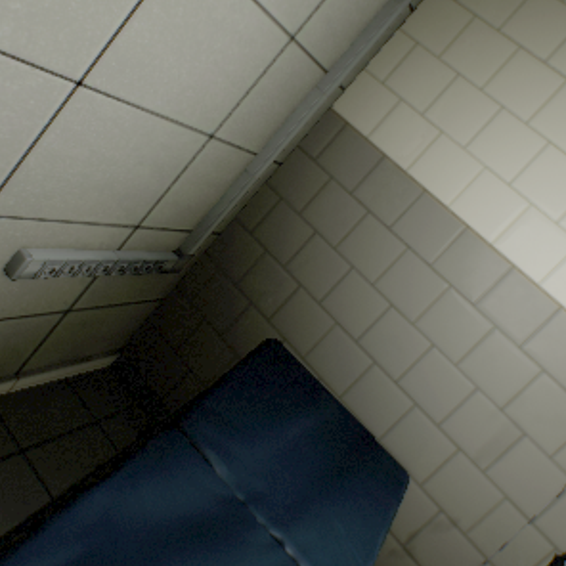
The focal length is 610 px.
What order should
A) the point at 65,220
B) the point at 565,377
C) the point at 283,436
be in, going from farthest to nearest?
the point at 565,377, the point at 283,436, the point at 65,220

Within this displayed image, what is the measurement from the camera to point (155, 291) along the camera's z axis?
3165 millimetres

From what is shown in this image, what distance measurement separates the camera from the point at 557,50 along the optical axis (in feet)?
8.70

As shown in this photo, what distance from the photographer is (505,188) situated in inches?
109

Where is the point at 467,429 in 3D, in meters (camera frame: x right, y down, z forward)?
(0.79, 0.60, 2.87)

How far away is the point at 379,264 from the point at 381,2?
1.19 metres

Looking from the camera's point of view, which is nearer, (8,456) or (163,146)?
(163,146)

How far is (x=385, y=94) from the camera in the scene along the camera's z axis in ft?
9.52

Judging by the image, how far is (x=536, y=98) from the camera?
8.83ft

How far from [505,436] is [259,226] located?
1.46m

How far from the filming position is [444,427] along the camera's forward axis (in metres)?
2.90

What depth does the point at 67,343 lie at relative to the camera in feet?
9.35

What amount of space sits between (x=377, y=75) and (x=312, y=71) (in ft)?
1.66

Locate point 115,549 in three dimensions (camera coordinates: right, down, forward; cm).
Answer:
(-38, 57, 144)

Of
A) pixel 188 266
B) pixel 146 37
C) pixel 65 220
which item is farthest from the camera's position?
pixel 188 266

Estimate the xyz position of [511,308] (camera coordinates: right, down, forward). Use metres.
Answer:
(0.98, 0.08, 2.78)

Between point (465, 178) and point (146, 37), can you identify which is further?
point (465, 178)

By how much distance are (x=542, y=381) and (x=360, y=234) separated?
3.23 feet

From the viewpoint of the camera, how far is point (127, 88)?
1.73 metres

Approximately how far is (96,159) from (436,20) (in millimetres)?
1823

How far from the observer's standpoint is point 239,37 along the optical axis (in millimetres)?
1949

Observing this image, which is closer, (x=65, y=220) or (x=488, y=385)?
(x=65, y=220)

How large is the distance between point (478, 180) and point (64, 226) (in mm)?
1812
